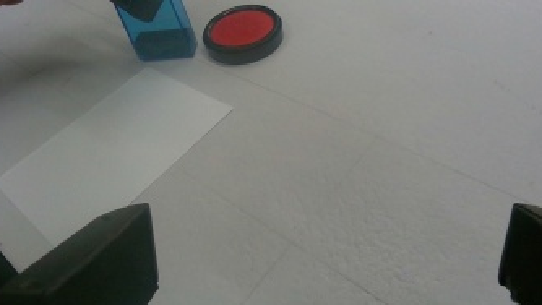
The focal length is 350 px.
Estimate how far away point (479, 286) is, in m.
0.170
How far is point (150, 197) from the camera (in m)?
0.226
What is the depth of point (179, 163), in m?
0.239
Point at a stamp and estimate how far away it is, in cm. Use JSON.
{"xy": [164, 31], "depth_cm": 28.6}
